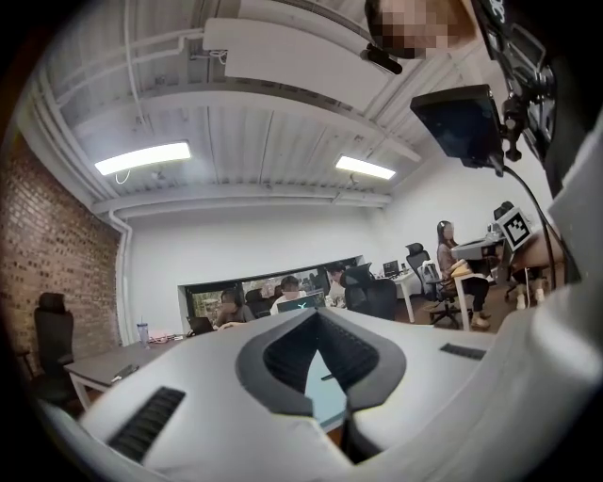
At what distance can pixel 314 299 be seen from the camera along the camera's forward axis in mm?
935

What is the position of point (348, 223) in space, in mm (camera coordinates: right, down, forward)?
(906, -283, 2923)

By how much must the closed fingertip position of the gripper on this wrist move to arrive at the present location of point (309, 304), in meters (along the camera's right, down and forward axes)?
(0.020, 0.414, 0.807)

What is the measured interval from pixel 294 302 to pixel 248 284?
1.467m

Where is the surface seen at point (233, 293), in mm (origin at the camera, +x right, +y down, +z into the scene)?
(-796, 624, 1400)

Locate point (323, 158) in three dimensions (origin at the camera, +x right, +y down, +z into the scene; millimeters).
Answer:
(285, -1231, 2045)

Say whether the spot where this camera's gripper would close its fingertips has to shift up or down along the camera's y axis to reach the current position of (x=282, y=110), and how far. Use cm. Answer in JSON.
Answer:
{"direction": "up", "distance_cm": 117.8}

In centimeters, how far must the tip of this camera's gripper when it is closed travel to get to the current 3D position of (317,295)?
91.5

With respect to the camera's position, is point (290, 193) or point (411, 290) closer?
point (290, 193)

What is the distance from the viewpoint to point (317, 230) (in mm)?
2610

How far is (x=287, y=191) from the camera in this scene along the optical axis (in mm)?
1881

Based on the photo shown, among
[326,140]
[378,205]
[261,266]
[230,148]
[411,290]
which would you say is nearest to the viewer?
[230,148]

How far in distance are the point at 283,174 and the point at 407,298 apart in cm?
263.4

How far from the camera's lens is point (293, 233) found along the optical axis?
2425 mm

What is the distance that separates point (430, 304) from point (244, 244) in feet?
10.161

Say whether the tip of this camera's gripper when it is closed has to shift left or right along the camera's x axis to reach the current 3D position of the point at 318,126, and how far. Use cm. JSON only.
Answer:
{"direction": "right", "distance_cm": 15.9}

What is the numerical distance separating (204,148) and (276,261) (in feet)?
6.063

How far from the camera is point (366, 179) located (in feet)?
8.525

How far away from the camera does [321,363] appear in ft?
1.417

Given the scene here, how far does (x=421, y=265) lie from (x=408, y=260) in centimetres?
20.1

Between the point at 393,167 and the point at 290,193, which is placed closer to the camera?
the point at 290,193

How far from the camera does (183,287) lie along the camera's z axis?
5.322 ft

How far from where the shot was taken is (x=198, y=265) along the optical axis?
1719 millimetres

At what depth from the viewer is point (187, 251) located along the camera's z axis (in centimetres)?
170.3

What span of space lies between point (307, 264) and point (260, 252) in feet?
2.605

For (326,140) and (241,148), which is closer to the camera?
(241,148)

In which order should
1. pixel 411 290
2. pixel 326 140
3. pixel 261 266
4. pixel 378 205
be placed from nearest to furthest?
pixel 326 140
pixel 261 266
pixel 411 290
pixel 378 205
